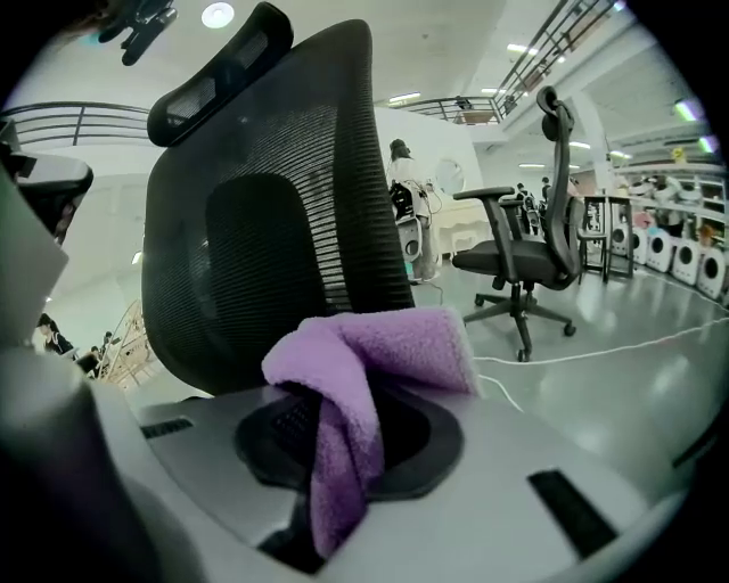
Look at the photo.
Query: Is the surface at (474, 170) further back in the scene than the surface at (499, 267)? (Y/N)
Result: Y
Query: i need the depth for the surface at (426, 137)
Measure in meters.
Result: 1.91
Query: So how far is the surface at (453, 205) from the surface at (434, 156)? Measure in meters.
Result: 0.83
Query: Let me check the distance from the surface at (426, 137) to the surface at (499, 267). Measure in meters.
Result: 2.58
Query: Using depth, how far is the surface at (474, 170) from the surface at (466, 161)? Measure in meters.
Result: 0.18
